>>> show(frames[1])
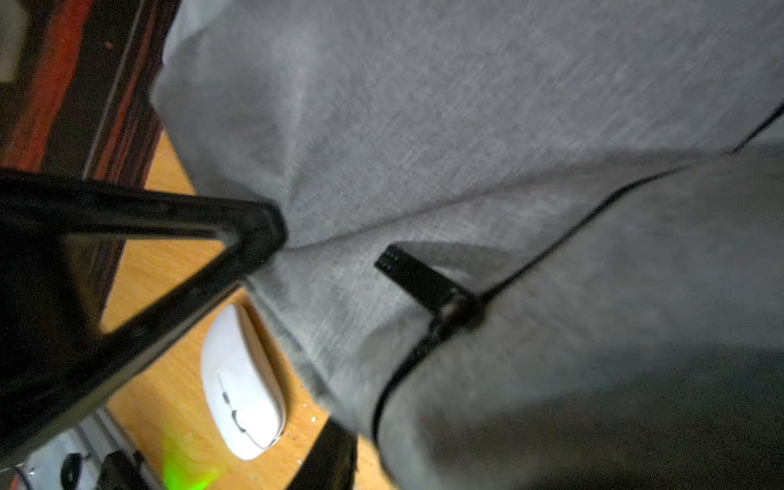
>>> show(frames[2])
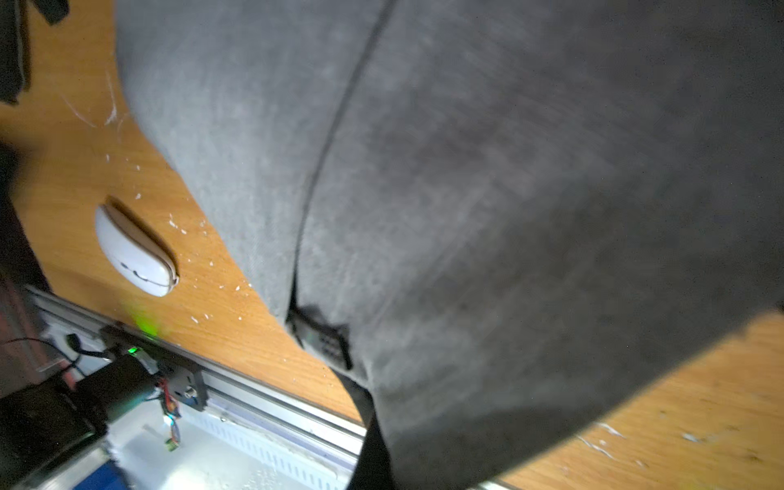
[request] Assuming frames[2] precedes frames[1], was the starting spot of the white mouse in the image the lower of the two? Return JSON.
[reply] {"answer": "no"}
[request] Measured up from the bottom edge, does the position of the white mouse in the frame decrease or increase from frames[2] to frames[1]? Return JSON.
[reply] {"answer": "decrease"}
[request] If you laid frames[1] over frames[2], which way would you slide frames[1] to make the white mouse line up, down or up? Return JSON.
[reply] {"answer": "up"}
